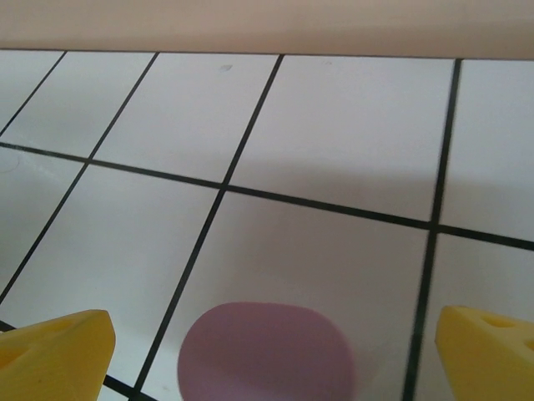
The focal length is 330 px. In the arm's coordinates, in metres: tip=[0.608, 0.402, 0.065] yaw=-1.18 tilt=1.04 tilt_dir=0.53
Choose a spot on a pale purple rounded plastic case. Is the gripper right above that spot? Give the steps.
Pale purple rounded plastic case: at (247, 351)
Where the gripper would land: (292, 341)
Offset right in the picture ≈ -0.016 m
Offset up in the picture ≈ -0.003 m
Picture right, in the arm's axes = (cos(yaw), sin(yaw)) = (cos(-1.18), sin(-1.18)) = (0.381, -0.925)
Picture up, in the arm's axes = (-sin(yaw), cos(yaw)) = (0.925, 0.381)
Move = offset right · picture right + offset up · picture up = -0.016 · (0.381, -0.925) + (-0.003) · (0.925, 0.381) = (-0.009, 0.014) m
Target = tip + move = (0.608, 0.402) + (-0.009, 0.014) = (0.599, 0.416) m
Distance to move = √((-0.009)² + 0.014²) = 0.017 m
Lined up (within 0.02 m)? 0.017 < 0.02, so yes
